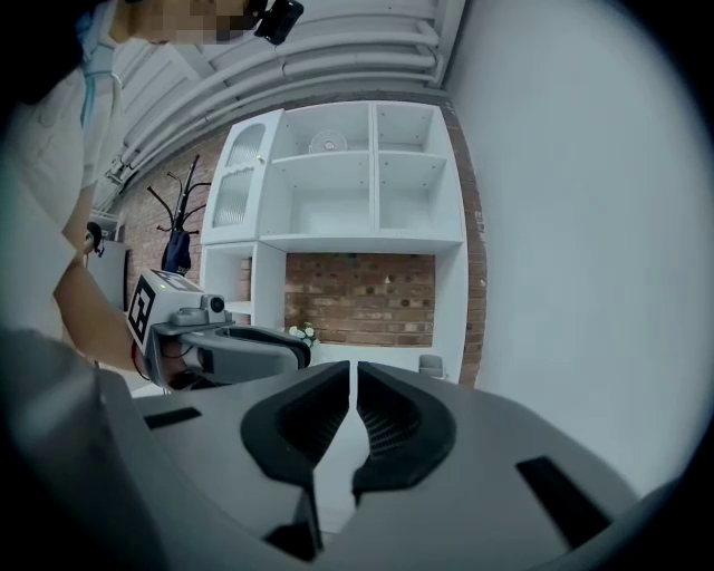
Prompt: Let me know the depth of pixel [489, 365]. No need to be exact.
Response: ~667 mm.

Prompt: In this picture, how far from the camera is pixel [414, 180]? No need to be exact.
Response: ~651 mm.

Prompt: Pixel [308, 257] is how far from the camera? No need to be exact.
Response: ~833 mm.

Prompt: i need the depth for pixel [488, 371]
No need to be exact.
Response: ~666 mm.

Prompt: How far is it from pixel [463, 137] over to pixel [488, 371]? No need to be exact.
Response: ~1382 mm.

